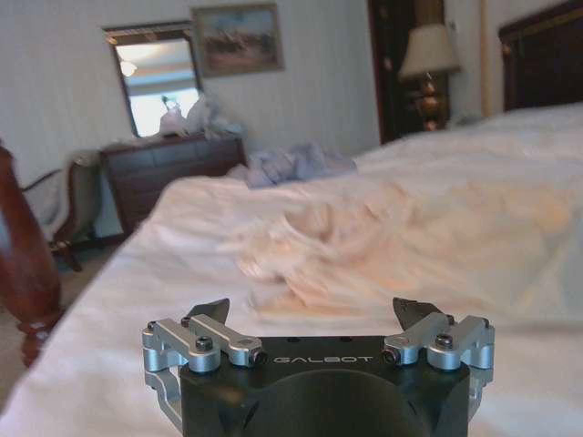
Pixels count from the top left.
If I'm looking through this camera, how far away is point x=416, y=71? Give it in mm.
2490
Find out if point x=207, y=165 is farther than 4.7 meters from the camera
Nope.
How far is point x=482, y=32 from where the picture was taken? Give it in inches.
91.8
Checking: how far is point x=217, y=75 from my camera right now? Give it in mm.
3382
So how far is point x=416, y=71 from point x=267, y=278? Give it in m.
2.517
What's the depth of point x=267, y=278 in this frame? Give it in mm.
423
